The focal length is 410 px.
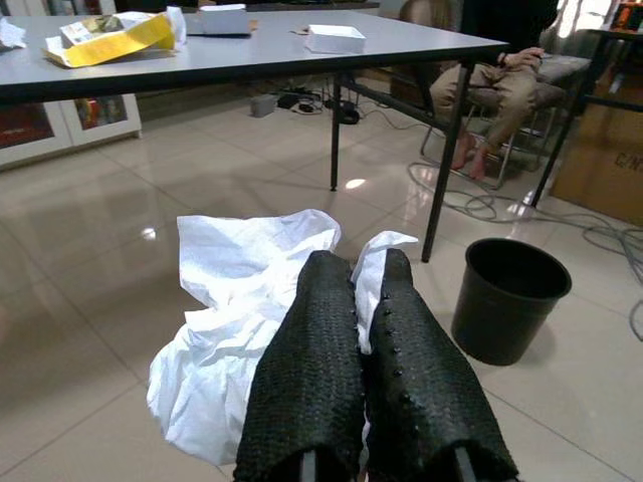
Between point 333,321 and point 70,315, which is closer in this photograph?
point 333,321

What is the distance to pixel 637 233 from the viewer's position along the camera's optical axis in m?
1.575

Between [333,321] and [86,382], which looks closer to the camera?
[333,321]

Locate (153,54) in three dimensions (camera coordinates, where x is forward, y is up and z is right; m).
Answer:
(0.755, 0.341, -0.316)

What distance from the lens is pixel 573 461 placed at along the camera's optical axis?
0.835 meters

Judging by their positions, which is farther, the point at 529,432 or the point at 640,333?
the point at 640,333

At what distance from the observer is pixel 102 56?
67.8 cm

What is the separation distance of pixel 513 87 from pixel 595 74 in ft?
0.878

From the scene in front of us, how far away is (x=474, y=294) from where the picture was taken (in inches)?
36.99

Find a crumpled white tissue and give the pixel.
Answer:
[241,330]

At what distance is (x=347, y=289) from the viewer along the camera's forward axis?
2.81 inches

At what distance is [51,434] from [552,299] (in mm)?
1095

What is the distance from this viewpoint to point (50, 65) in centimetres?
66.6

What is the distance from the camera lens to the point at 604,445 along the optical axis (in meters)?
0.866

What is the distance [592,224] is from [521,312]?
0.987 m

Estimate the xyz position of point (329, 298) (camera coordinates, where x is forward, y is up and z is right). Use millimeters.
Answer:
(67, -10, 1)

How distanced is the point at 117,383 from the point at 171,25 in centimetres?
77.7

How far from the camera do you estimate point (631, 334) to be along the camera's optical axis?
112.9 centimetres
